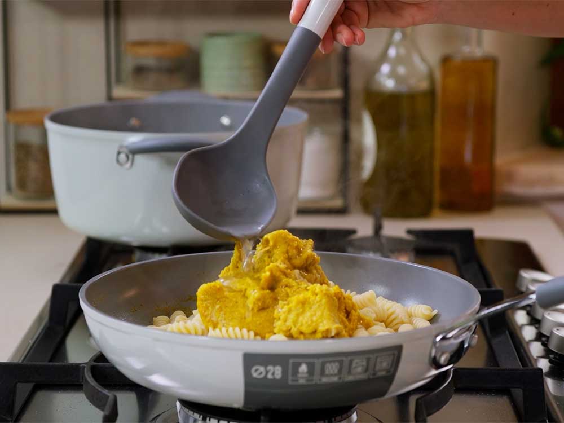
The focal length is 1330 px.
Q: How wide is the stacked ceramic container where the fingers would close on it?
A: It's about 0.08 m across.
Q: The fusilli pasta at 366,305 is how far from the camera?
A: It's 1.06 m away.
Q: Need to know how long the wooden lid at 157,48 is before moving on.
A: 0.08 m, roughly.
Q: Can you estimate how far the fusilli pasta at 366,305 is from the stacked ceramic container at 233,62?
A: It's about 0.60 m.
Q: How long is the fusilli pasta at 366,305, measured along its longest visible side?
A: About 0.22 m, I think.
Q: The jar of grain at 29,154 — real length?
A: I'd guess 0.11 m.
Q: Let me check the distance from the jar of grain at 29,154 to the white pot at 151,174.
A: 0.38 m or so.
